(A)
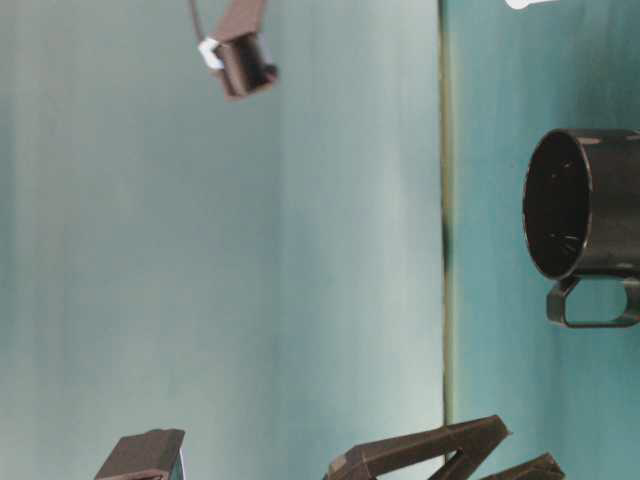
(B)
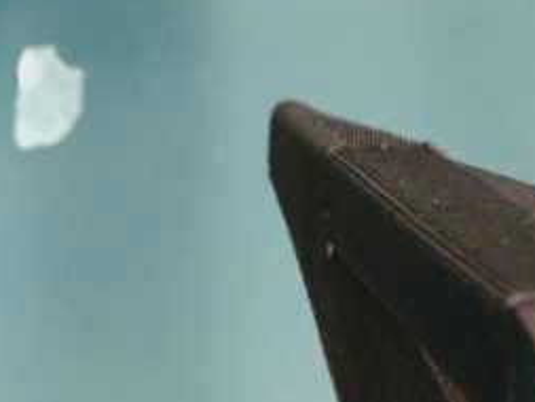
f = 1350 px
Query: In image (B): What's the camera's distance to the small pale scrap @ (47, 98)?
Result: Approx. 9 inches.
